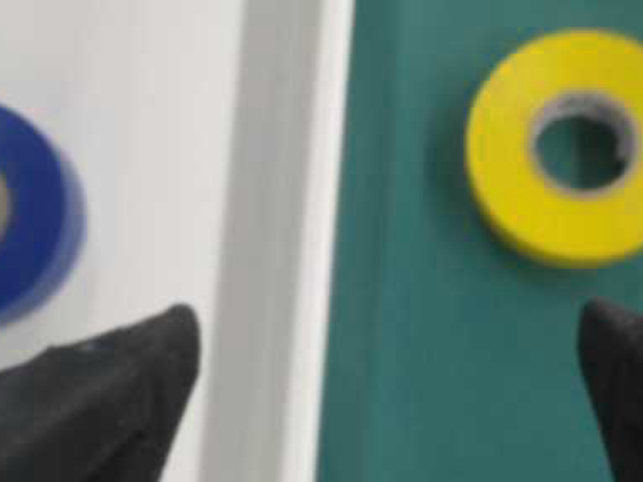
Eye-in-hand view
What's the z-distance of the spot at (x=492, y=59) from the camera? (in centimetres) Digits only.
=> 36.8
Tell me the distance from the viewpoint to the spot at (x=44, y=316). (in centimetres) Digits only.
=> 35.9
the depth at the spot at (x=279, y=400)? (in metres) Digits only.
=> 0.319
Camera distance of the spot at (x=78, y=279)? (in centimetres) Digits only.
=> 36.1
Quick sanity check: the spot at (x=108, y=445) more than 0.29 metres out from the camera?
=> nope
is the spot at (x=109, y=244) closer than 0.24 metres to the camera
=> nope
